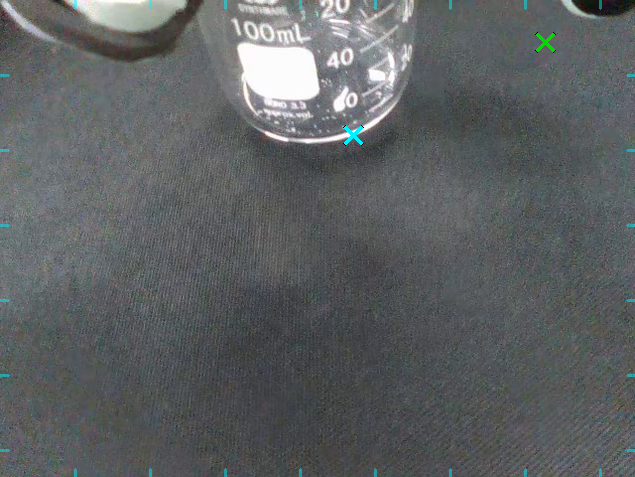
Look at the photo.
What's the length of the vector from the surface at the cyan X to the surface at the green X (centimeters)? 6 centimetres
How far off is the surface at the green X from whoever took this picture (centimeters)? 17 centimetres
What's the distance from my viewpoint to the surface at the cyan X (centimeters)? 15 centimetres
